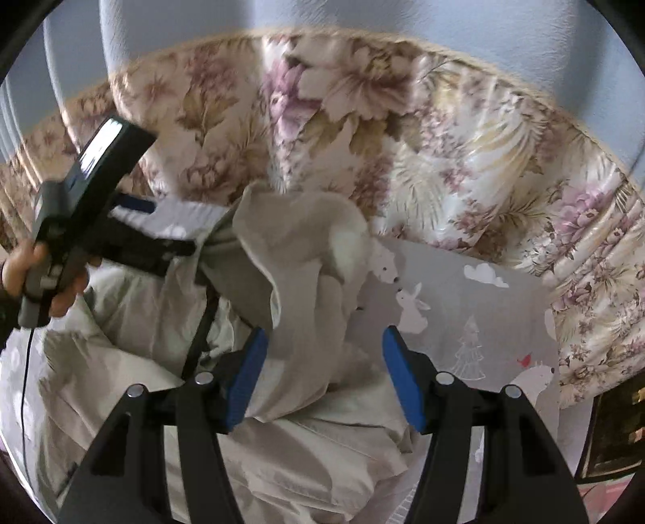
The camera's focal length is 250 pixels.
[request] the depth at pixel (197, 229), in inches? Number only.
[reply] 12.6
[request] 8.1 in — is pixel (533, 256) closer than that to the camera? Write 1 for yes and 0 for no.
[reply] 0
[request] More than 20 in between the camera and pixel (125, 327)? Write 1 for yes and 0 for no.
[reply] 0
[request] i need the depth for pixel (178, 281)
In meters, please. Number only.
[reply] 0.226
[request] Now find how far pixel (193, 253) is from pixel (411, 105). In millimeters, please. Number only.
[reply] 317
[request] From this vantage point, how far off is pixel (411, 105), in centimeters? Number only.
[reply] 25.9
